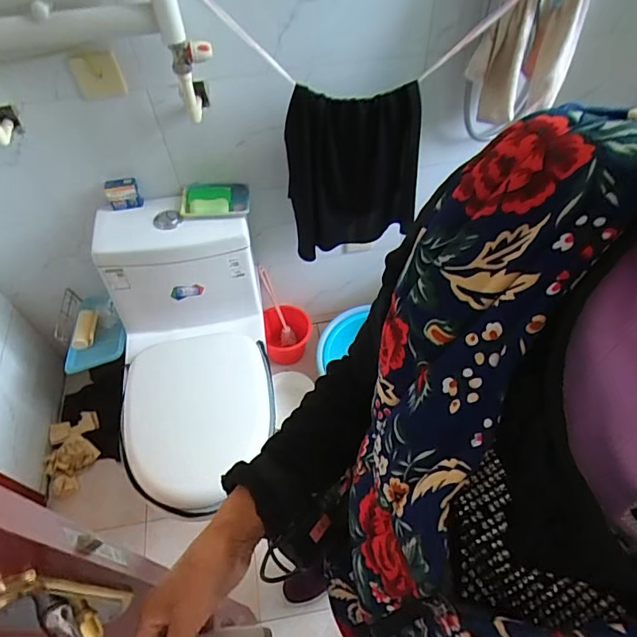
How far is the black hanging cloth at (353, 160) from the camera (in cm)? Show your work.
Edge pixels: (306, 86), (306, 262)
Actual size ~ 40.2 cm
Size in the image = 262 - 86 = 176 px
Focal length ~ 470 px
Distance = focal length * actual size / size in the image = 470 * 40.2 / 176 = 107.4 cm
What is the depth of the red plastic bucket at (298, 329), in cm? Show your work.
Edge pixels: (287, 304), (287, 365)
Actual size ~ 20.0 cm
Size in the image = 365 - 304 = 61 px
Distance = focal length * actual size / size in the image = 470 * 20.0 / 61 = 154.1 cm
